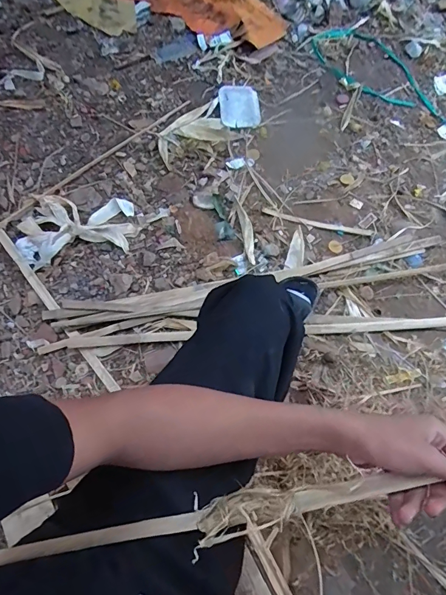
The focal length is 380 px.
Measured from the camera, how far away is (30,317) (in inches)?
36.75

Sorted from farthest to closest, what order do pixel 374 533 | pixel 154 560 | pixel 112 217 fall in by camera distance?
pixel 112 217, pixel 374 533, pixel 154 560

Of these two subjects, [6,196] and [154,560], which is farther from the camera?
[6,196]

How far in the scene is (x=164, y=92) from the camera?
1.182 m

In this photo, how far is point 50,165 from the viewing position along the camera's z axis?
1.087 metres

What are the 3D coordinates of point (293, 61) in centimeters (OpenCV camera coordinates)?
(23.0, -76.5, 123.9)

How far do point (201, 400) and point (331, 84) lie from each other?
46.31 inches

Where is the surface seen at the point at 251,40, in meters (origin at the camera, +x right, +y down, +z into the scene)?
(0.093, -0.824, 1.223)

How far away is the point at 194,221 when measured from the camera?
1028 millimetres

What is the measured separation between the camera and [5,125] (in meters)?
1.135

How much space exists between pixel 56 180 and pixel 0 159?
6.97 inches

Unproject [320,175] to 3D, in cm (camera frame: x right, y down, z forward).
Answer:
(27.6, -34.5, 108.1)

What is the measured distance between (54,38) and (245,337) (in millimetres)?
1281

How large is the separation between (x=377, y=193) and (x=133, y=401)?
0.962m

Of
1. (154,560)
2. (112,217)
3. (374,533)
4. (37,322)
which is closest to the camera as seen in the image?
(154,560)

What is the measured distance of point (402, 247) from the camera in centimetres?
98.6

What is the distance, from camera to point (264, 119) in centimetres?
116.2

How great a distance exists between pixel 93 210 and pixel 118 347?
396 millimetres

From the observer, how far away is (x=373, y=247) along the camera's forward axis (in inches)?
38.80

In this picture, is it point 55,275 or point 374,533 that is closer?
point 374,533

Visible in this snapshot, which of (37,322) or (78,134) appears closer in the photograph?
(37,322)

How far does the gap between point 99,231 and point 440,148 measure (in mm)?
1003

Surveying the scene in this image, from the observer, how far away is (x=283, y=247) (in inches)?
39.52
